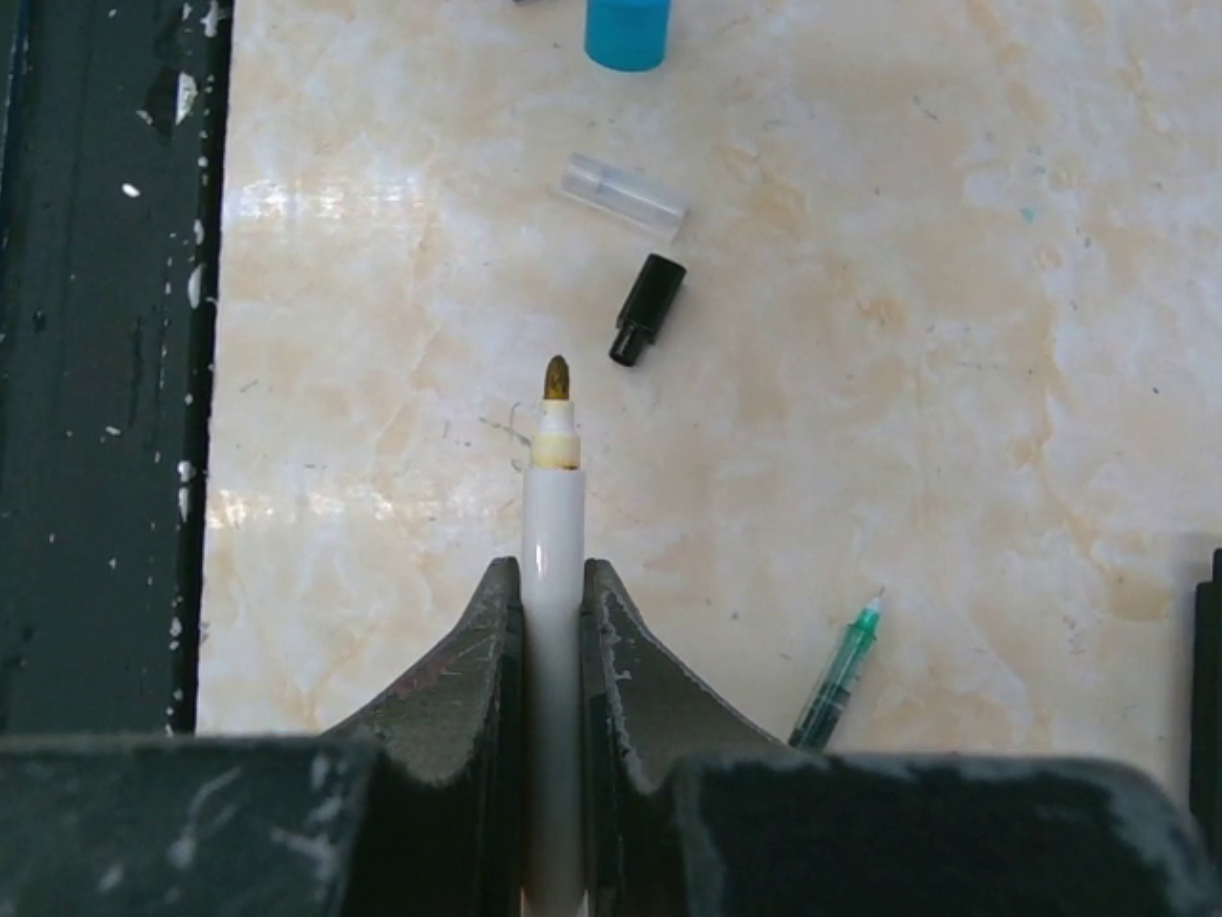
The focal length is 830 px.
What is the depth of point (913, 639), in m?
0.241
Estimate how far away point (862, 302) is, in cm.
25.9
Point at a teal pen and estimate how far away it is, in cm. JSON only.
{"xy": [827, 705], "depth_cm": 23.0}
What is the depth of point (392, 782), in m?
0.035
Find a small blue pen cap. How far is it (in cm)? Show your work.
Position in the image: (625, 42)
Edges: (585, 36), (667, 36)
Apparent span = 667 − 585 = 82 px
True span ≈ 2.6 cm
Depth = focal length × true span / apparent span = 830 × 2.6 / 82 = 26.3 cm
